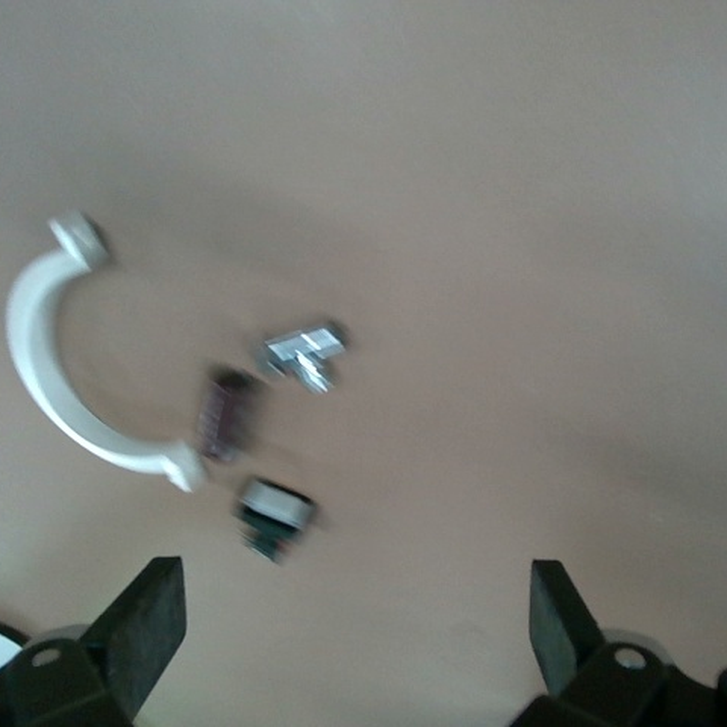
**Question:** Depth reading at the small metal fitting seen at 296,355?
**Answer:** Estimated at 376 mm.

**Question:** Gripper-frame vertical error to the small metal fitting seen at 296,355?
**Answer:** It's 53 mm up in the gripper's frame.

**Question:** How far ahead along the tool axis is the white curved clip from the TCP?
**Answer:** Approximately 234 mm.

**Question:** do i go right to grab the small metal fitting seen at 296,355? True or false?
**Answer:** false

